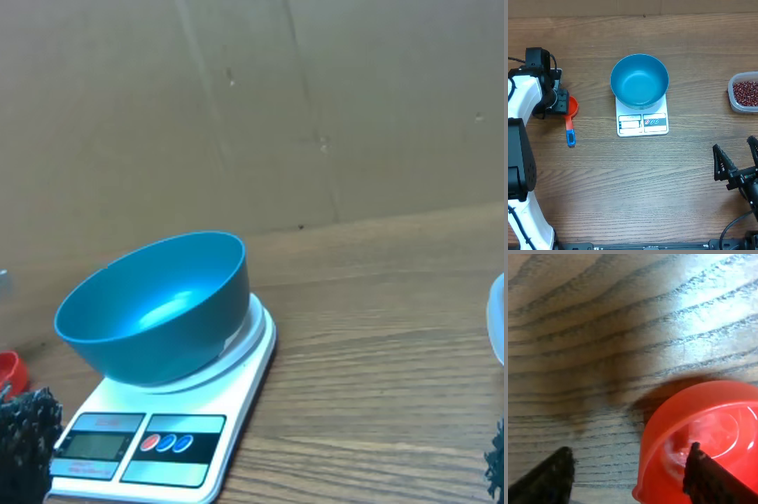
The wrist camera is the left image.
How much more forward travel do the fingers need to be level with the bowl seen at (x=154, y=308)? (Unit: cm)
32.2 centimeters
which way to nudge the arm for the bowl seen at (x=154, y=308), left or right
Left
